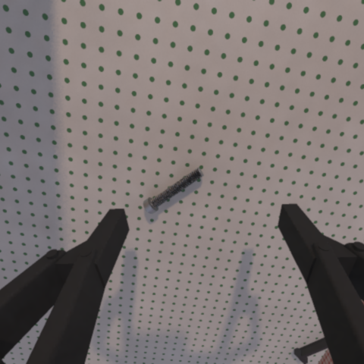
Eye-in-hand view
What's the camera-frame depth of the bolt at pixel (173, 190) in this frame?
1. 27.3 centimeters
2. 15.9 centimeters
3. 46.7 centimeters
2

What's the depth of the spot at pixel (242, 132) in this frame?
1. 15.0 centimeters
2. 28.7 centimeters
1

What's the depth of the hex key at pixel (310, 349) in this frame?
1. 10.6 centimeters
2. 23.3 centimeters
2

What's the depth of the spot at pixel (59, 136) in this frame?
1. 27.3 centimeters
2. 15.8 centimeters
2

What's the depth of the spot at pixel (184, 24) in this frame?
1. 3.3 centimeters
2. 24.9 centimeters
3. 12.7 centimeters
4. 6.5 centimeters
3

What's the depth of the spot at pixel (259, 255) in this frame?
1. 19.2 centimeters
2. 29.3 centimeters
1

